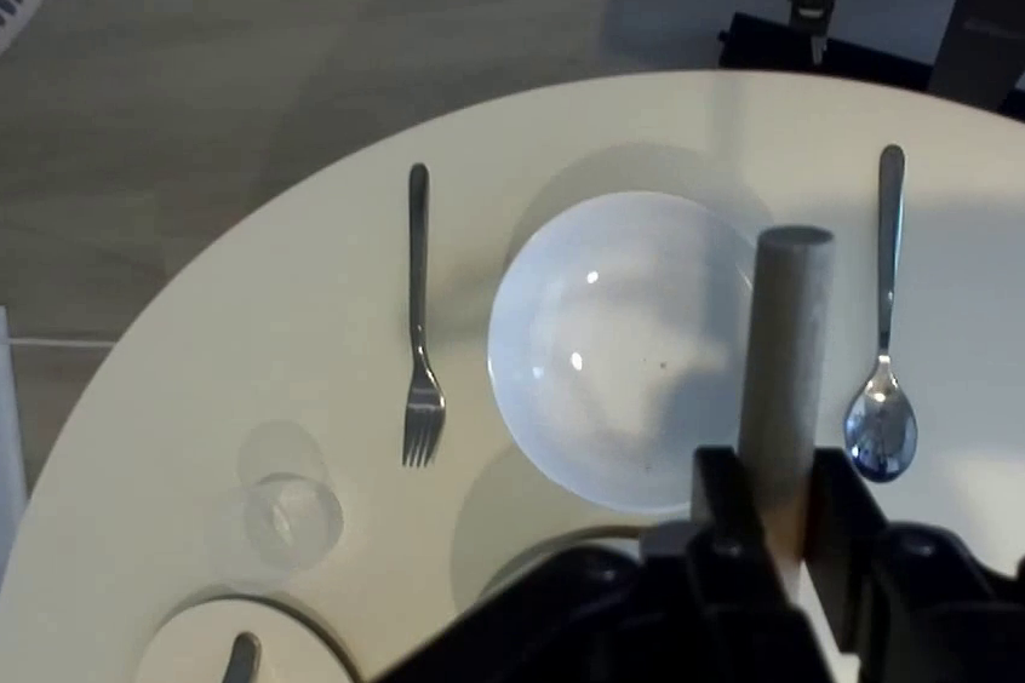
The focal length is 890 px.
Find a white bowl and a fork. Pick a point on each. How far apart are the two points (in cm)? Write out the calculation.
White bowl: at (624, 292), depth ≈ 53.1 cm
Fork: at (424, 399), depth ≈ 58.7 cm
Difference across the image ≈ 14.5 cm
Depth difference = 58.7 - 53.1 = 5.6 cm
Distance = √(difference across the image² + depth difference²) = √(14.5² + 5.6²) = 15.5 cm
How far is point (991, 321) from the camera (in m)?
0.496
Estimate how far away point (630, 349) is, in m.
0.537
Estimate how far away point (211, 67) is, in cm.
143.2
